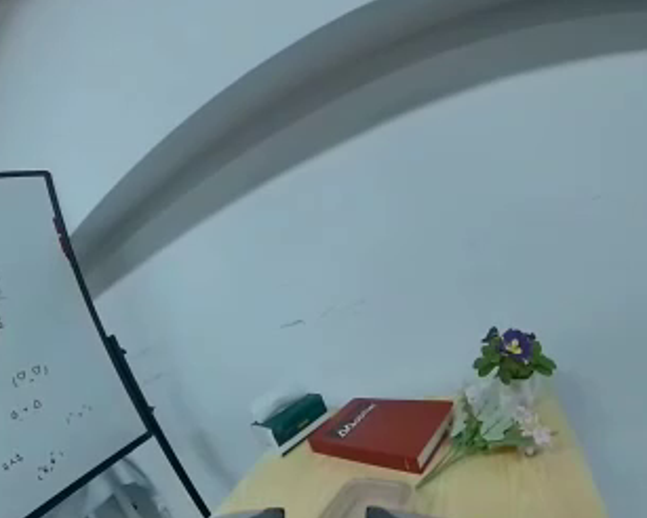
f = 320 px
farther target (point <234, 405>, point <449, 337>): Point <234, 405>
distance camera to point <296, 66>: 62.3 cm
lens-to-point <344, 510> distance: 32.5 cm
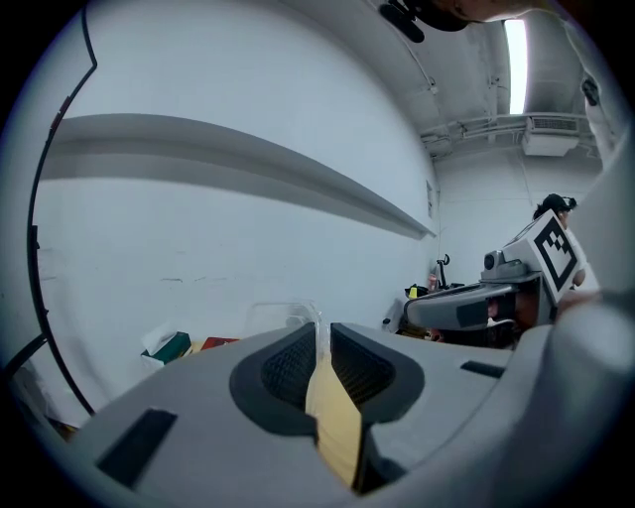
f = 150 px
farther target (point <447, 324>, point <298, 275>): Point <298, 275>
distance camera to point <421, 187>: 159.7 cm
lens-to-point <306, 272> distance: 74.3 cm
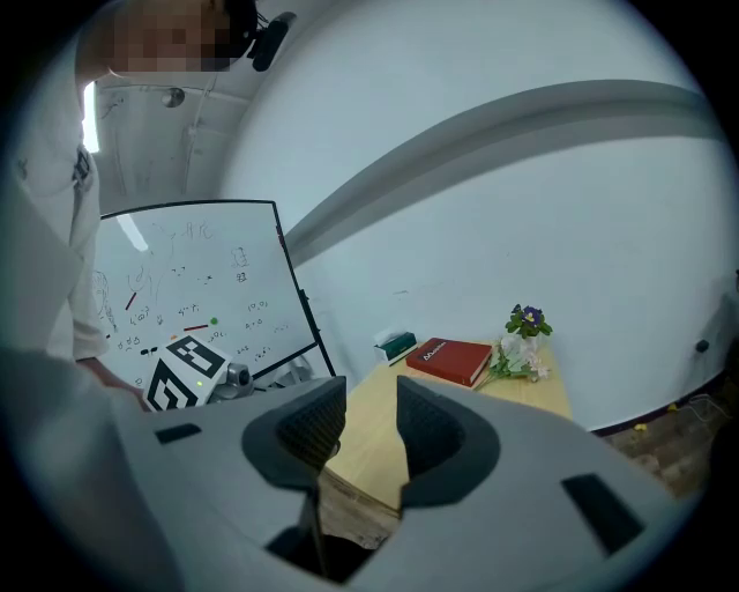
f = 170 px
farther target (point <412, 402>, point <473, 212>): Point <473, 212>
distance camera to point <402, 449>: 29.2 cm
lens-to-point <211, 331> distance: 57.4 cm
